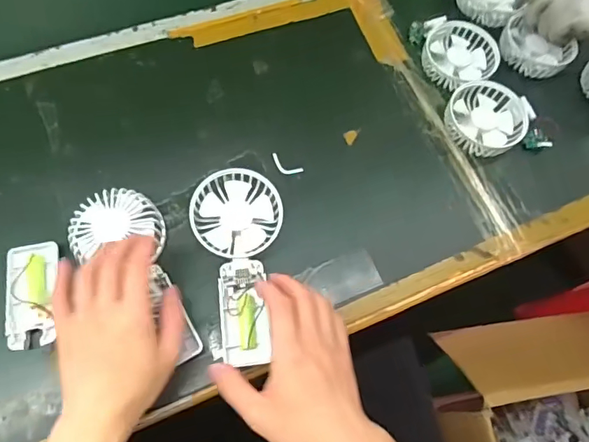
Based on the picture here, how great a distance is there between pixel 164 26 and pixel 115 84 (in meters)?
0.106

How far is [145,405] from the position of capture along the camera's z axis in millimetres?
359

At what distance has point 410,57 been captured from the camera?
566 millimetres

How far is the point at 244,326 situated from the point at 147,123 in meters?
0.254

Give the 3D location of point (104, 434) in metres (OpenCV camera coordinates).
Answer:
(-0.139, 0.156, 0.334)

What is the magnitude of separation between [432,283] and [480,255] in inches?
2.42

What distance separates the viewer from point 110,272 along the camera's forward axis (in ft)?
1.213

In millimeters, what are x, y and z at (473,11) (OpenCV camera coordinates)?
(228, -267, 571)

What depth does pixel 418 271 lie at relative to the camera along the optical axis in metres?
0.469

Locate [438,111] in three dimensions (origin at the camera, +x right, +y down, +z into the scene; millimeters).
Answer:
(172, -132, 541)

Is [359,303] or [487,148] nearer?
[359,303]

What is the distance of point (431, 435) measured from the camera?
1.844ft

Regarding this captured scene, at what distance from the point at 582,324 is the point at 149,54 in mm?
874

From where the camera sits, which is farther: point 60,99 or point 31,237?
point 60,99

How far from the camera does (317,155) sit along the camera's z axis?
0.517m

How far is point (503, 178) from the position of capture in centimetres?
51.3

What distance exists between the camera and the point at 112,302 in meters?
0.362

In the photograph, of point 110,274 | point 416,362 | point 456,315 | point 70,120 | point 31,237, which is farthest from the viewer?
point 456,315

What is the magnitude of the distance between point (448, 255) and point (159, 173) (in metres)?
0.323

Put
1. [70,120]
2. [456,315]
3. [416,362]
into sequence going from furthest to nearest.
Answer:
[456,315]
[416,362]
[70,120]

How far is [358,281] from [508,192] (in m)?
0.201

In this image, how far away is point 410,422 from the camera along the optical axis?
0.567 m
